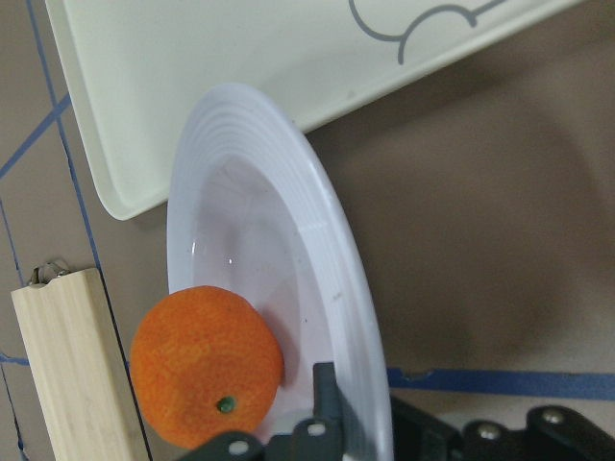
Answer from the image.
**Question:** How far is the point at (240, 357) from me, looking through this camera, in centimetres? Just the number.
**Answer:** 19.1

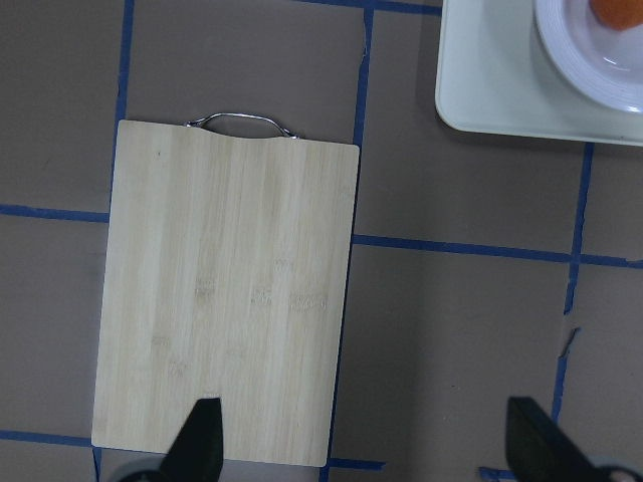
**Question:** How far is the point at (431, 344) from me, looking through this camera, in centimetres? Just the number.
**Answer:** 49.0

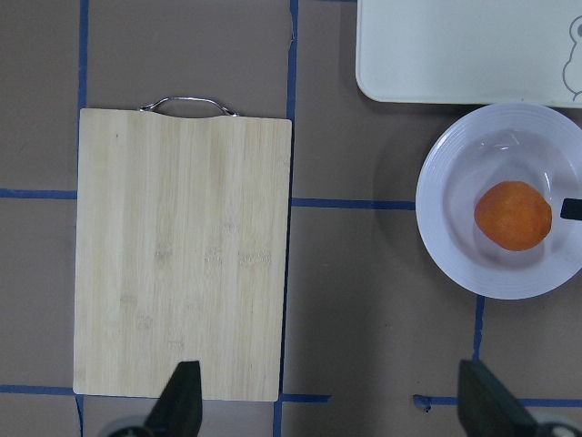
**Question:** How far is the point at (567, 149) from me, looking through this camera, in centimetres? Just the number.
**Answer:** 47.7

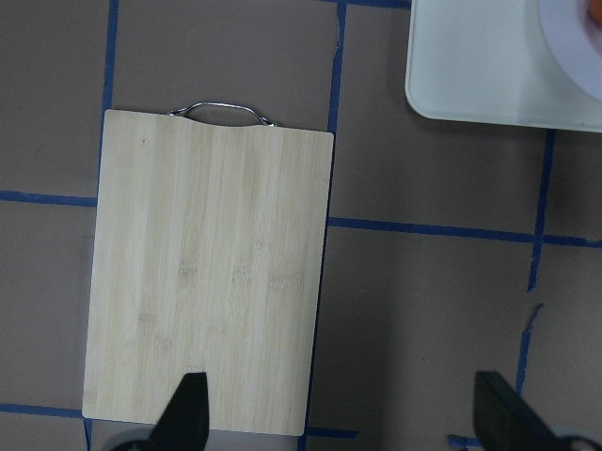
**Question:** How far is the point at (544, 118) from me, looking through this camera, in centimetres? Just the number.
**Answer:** 47.0

